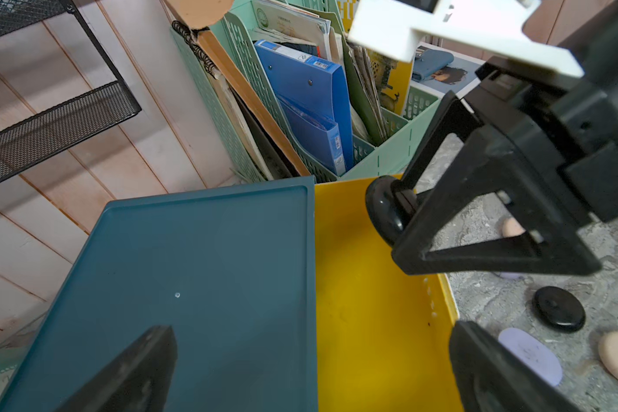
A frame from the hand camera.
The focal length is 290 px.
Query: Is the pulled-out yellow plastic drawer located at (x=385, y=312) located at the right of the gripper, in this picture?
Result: Yes
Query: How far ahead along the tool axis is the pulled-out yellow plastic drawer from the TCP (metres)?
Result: Approx. 0.099 m
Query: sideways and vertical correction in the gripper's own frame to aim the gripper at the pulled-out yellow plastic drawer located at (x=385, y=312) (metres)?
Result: Right by 0.059 m, down by 0.117 m
